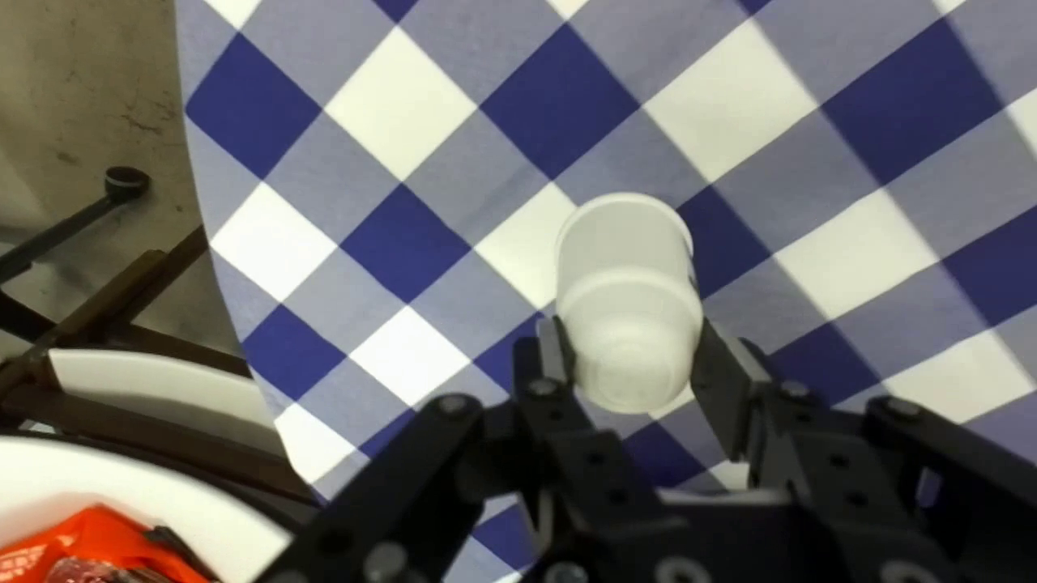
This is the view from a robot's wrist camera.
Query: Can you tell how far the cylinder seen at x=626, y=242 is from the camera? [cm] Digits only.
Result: 16.9
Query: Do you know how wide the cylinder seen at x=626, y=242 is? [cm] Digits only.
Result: 3.7
